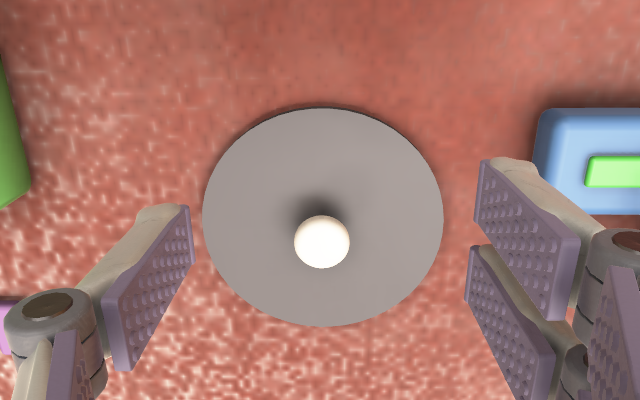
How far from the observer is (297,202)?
0.792ft

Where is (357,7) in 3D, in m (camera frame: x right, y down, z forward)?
(0.016, -0.082, 0.211)

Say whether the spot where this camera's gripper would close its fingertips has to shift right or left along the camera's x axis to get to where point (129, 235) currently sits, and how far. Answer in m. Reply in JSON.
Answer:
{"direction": "left", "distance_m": 0.050}

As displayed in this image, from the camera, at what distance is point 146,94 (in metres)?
0.227

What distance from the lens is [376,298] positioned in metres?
0.262

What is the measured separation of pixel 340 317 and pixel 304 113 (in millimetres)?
113

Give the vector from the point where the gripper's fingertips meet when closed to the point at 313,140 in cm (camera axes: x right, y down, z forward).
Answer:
(-0.6, -4.2, 9.9)

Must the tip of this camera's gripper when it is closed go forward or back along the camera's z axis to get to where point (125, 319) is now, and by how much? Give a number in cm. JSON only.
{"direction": "back", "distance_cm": 3.0}

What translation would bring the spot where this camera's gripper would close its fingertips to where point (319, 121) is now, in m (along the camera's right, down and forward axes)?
(-0.003, -0.050, 0.096)

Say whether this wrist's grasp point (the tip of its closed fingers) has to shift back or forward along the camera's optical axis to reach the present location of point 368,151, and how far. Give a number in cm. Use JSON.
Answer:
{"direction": "forward", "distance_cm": 10.1}

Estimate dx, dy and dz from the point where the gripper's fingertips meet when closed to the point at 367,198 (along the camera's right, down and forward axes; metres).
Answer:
(0.020, -0.015, 0.110)

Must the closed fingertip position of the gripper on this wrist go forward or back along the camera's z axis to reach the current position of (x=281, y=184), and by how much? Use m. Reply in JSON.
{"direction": "forward", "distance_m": 0.108}

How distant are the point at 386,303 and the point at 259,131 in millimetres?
113

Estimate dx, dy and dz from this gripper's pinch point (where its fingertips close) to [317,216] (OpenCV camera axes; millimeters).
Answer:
(-4, -7, 99)

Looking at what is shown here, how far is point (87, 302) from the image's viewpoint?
0.307ft

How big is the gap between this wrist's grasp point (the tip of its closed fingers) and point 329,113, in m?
0.108

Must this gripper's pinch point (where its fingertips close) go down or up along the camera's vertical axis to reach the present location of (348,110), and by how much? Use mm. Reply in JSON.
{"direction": "up", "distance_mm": 55}

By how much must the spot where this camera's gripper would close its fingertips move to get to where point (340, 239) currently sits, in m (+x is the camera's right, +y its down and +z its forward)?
(0.006, 0.004, 0.097)

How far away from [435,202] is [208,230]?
113mm

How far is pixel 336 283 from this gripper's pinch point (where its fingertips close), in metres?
0.133
